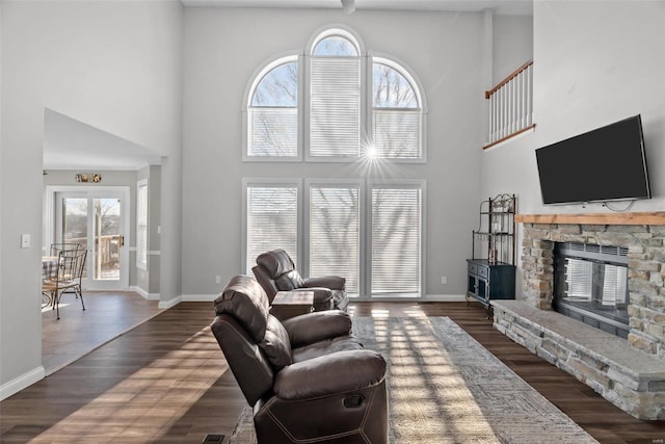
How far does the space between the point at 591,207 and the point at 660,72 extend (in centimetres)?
128

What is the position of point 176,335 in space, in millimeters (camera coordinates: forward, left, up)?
(4754, 1818, -1317)

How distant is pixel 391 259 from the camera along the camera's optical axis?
22.1 ft

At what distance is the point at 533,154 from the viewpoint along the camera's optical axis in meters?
5.09

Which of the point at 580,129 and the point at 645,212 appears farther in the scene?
the point at 580,129

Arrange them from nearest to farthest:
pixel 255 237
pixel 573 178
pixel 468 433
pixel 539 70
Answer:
1. pixel 468 433
2. pixel 573 178
3. pixel 539 70
4. pixel 255 237

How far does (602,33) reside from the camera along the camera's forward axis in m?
3.83

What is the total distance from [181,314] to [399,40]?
549 centimetres

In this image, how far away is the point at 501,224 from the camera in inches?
240

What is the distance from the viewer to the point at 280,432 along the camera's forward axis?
6.64 ft

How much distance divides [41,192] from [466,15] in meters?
6.57

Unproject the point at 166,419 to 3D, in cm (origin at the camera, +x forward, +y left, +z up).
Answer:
(278, 113, -134)

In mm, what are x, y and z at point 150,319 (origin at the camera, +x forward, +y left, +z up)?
(5461, 2436, -1305)

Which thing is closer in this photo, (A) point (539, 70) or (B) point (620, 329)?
(B) point (620, 329)

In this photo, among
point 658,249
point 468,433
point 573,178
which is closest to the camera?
point 468,433

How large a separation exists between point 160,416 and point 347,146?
494 cm

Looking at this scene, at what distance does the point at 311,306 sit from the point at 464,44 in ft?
18.1

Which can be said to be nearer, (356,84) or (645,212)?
(645,212)

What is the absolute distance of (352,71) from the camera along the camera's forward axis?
6.75 m

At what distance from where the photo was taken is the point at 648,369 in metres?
2.79

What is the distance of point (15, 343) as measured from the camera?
316 centimetres

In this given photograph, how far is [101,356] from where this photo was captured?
13.3 feet

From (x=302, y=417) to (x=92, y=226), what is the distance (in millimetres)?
7342
